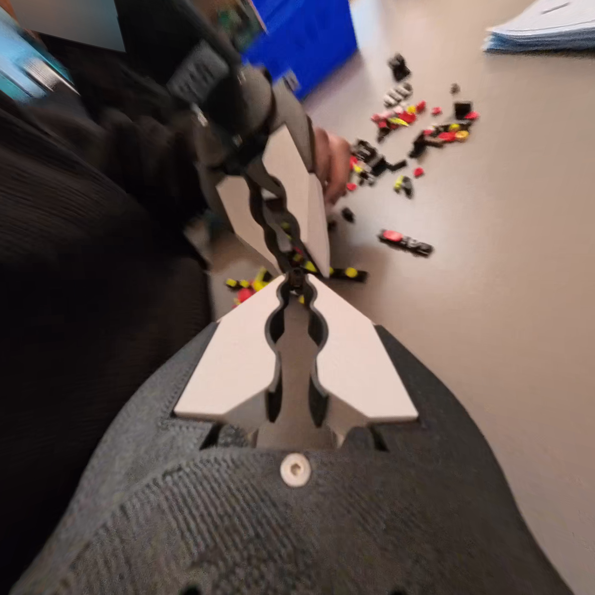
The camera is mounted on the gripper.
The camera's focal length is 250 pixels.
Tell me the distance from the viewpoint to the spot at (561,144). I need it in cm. 17.0cm.
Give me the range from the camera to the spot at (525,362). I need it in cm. 12.9cm.
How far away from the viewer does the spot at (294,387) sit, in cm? 19.7cm.
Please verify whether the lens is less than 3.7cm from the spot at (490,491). Nope.
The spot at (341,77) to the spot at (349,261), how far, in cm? 38.0cm.
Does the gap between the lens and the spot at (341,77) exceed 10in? Yep.
